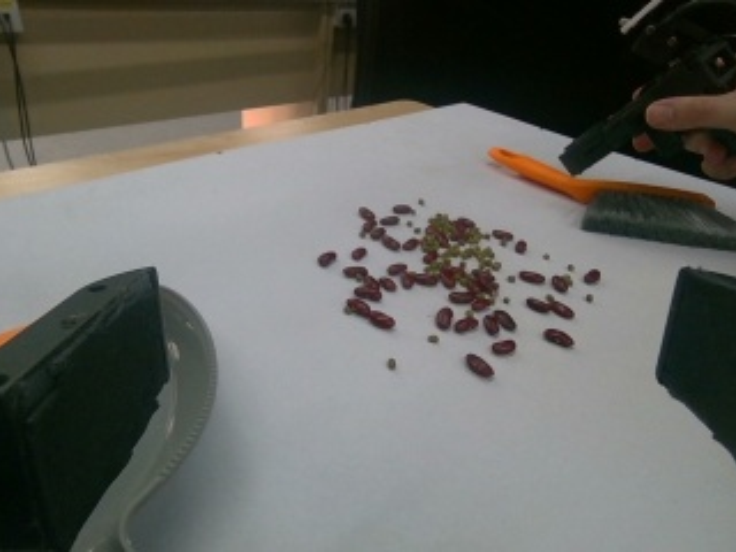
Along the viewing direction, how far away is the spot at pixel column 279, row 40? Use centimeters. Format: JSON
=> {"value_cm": 165.7}
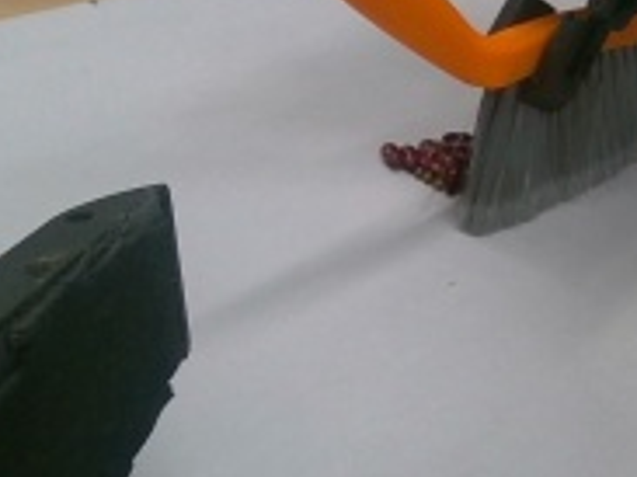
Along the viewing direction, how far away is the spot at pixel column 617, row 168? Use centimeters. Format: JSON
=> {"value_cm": 33.9}
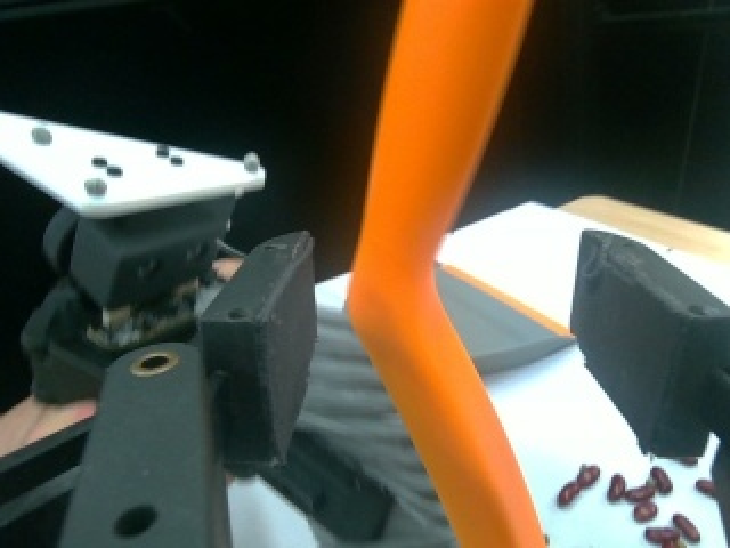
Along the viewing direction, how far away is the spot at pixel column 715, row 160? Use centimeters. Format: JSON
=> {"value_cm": 123.5}
